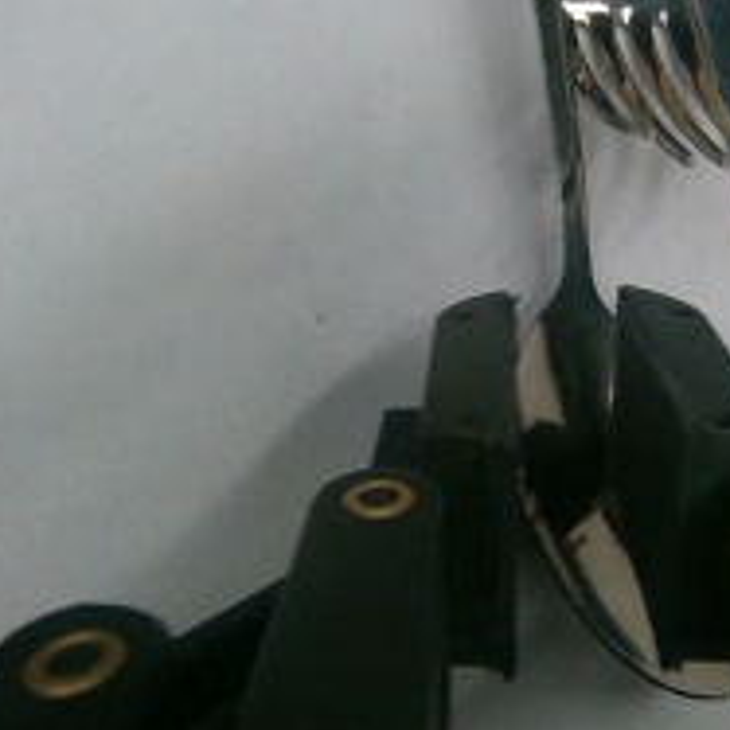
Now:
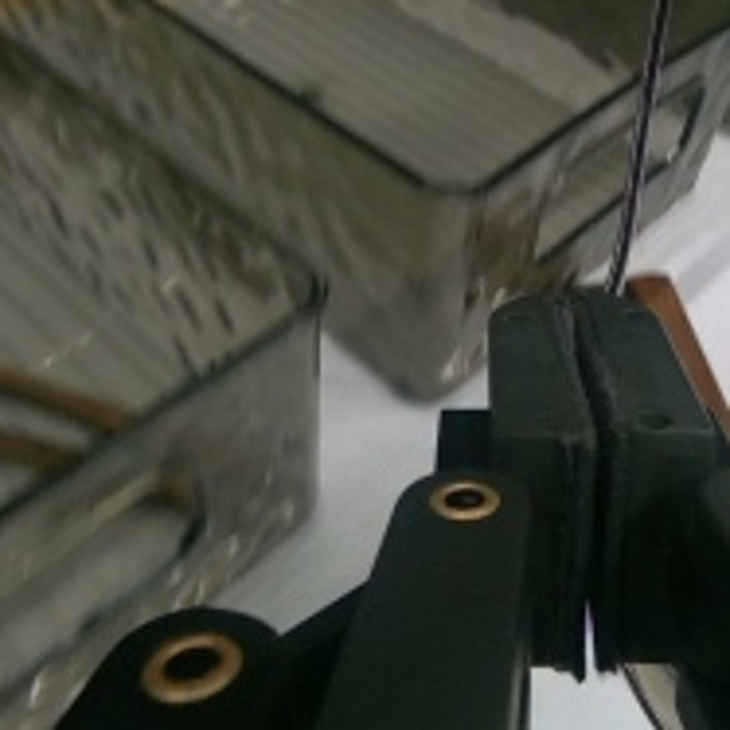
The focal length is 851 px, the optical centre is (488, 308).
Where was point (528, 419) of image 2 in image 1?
on the gripper
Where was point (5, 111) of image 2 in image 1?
out of view
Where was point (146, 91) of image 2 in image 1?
out of view
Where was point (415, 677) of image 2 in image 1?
on the gripper
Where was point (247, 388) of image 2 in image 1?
out of view
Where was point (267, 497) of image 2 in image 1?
out of view
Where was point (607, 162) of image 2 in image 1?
out of view
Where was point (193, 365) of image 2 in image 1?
out of view
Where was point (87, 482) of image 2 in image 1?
out of view
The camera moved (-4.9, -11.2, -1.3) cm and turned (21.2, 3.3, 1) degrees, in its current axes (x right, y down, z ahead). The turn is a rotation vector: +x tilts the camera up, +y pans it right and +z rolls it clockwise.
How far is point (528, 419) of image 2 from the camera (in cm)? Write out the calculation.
In image 1: it moves with the camera, so can't triangulate
Estimated depth ≈ 8.3 cm
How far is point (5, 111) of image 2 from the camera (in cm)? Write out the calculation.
In image 1: out of view, so can't triangulate
Estimated depth ≈ 21.6 cm
